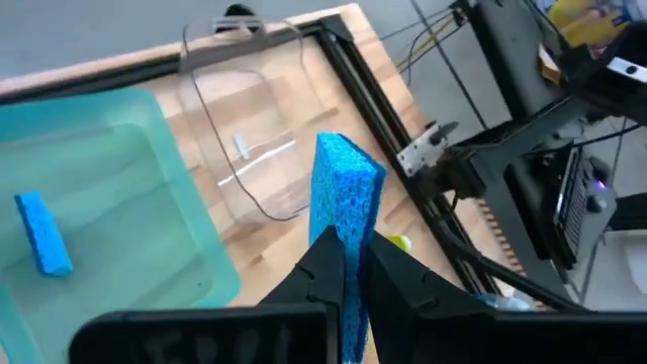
what is the distance from camera to the point at column 173, row 95 minus the distance to the point at column 223, row 326 -> 40.5 centimeters
Where along the depth axis is the flat blue sponge at column 345, row 197, counting from the camera? -> 9.6 centimeters
Seen from the camera, which is farther off, the point at column 428, row 98 or the point at column 61, row 81? -> The point at column 428, row 98
Do you think the point at column 60, row 191 or the point at column 496, row 179 is closer to the camera? -> The point at column 60, row 191
What's the depth to the point at column 62, row 281? -> 32.5 centimeters
